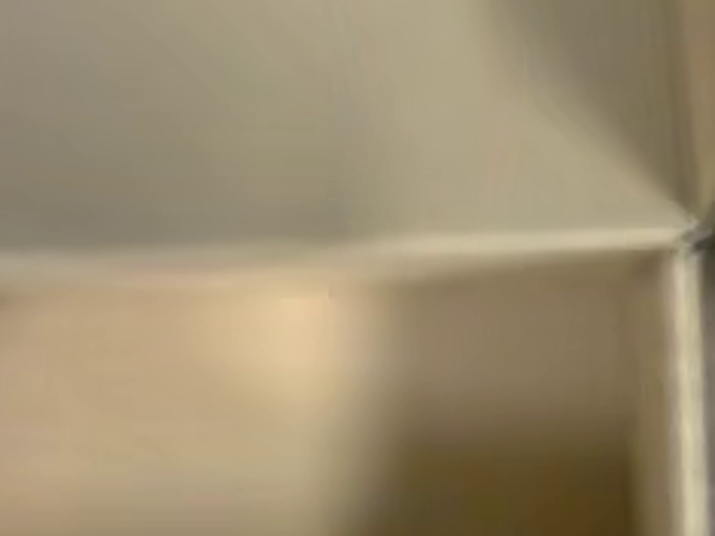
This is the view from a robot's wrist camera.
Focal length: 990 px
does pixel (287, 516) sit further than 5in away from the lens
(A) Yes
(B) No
(A)

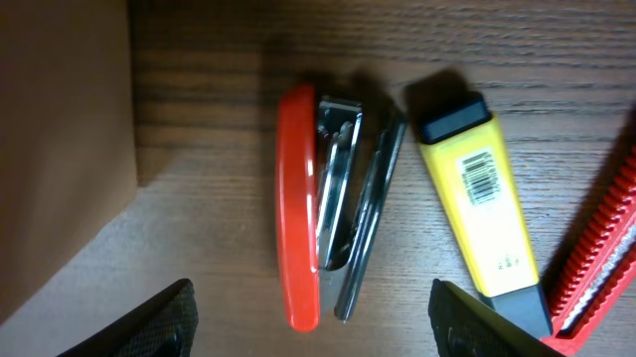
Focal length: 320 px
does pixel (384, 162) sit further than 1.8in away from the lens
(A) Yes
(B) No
(A)

